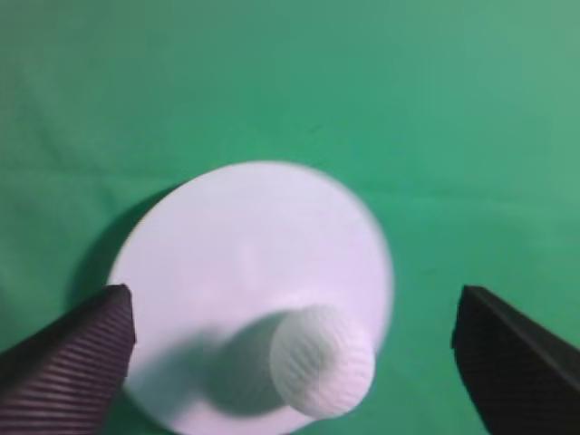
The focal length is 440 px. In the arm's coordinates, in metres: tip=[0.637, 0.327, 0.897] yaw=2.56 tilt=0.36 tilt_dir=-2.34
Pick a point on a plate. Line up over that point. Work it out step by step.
Plate: at (246, 273)
Where the gripper would land: (284, 272)
Error right in the picture ≈ -0.017 m
Error up in the picture ≈ 0.000 m
Picture right, in the arm's axes = (cos(yaw), sin(yaw)) = (cos(2.56), sin(2.56)) = (-0.836, 0.549)
Picture up, in the arm's axes = (-sin(yaw), cos(yaw)) = (-0.549, -0.836)
Move = error right × picture right + error up × picture up = -0.017 × (-0.836, 0.549) + 0.000 × (-0.549, -0.836) = (0.014, -0.009) m
New position = tip + move = (0.637, 0.327) + (0.014, -0.009) = (0.651, 0.318) m
Distance to move = √(0.014² + (-0.009)²) = 0.017 m
Lined up before the move (within 0.02 m)? 0.017 < 0.02, so yes
